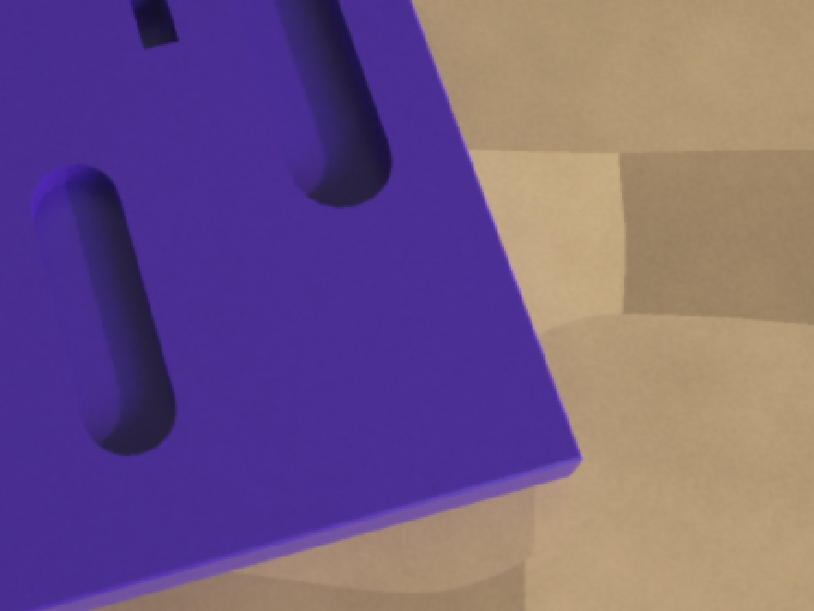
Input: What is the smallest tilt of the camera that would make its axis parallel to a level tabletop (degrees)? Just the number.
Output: 68
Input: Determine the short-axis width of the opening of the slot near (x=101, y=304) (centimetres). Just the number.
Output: 1.4
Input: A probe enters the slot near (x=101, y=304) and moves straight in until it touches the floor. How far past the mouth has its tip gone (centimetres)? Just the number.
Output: 0.6
